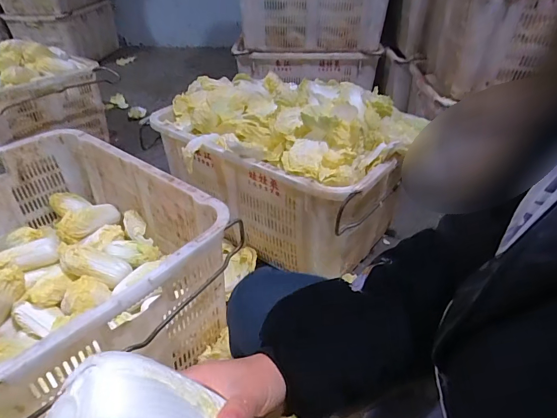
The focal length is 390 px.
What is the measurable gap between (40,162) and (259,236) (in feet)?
2.01

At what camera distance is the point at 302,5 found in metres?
1.39

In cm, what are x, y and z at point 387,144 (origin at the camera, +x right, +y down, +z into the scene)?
(24.4, -14.3, 85.7)

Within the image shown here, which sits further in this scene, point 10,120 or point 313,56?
point 313,56

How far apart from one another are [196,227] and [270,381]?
21.73 inches

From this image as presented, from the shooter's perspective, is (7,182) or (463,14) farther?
(463,14)

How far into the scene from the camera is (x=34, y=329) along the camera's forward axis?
0.83 metres

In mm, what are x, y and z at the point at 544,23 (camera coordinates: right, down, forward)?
(650, -454, 940)

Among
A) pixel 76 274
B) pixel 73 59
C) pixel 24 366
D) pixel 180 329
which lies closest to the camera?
pixel 24 366

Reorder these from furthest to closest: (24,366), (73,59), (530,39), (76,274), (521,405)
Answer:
(73,59) > (530,39) > (76,274) > (24,366) > (521,405)

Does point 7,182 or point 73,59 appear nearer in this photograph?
point 7,182

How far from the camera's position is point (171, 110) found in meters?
1.14

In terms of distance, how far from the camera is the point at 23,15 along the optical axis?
6.986 feet

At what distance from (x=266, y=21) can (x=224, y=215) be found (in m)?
1.11

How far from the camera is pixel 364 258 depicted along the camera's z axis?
1.12m

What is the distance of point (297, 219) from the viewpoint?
0.89 meters

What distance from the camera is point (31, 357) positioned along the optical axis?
1.540 feet

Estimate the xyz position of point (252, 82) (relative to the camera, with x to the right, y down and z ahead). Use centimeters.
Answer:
(-8.2, -39.7, 120.6)

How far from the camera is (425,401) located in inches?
13.77

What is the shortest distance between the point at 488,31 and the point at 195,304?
1011 mm

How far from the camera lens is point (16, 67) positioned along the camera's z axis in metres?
1.34

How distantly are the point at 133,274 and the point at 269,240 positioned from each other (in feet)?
1.16

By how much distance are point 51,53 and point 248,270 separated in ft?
3.68
